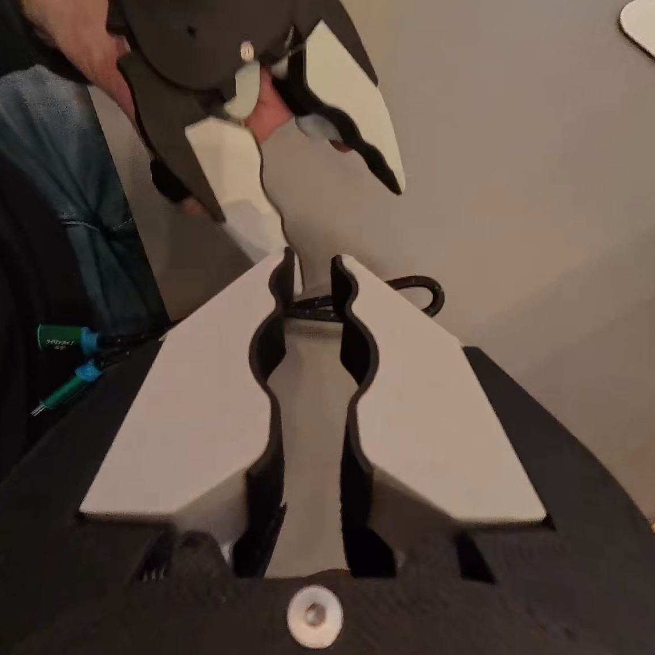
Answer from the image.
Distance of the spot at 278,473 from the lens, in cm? 7.6 centimeters
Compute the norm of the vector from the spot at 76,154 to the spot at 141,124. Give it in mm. 226 millimeters
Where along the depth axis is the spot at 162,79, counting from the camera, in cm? 17.2 centimeters
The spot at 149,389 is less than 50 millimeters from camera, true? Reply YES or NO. NO
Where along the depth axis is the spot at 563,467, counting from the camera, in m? 0.073 meters
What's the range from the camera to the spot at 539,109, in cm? 33.4 centimeters
